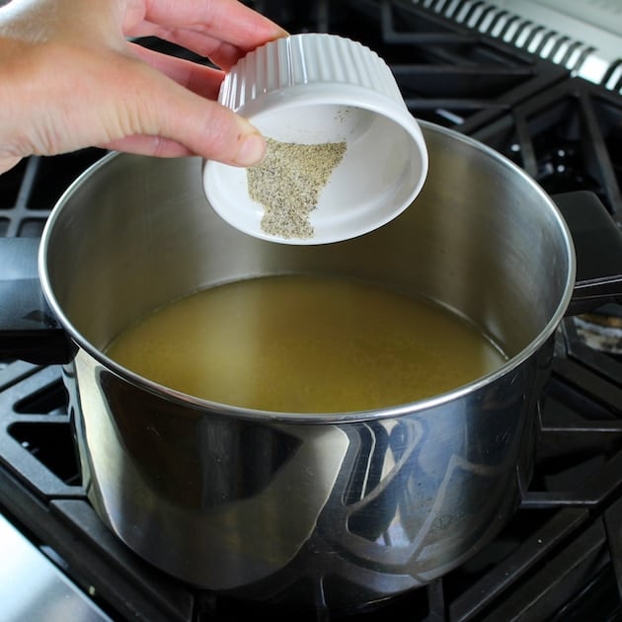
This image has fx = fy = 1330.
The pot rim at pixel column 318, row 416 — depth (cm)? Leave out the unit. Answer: 59.5
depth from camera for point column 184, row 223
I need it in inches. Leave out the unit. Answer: 34.9
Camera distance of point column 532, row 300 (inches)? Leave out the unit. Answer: 32.6
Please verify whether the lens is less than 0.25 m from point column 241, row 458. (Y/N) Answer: N
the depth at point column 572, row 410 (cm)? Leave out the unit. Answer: 80.4
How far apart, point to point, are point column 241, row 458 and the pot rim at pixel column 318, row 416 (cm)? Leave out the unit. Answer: 4.8
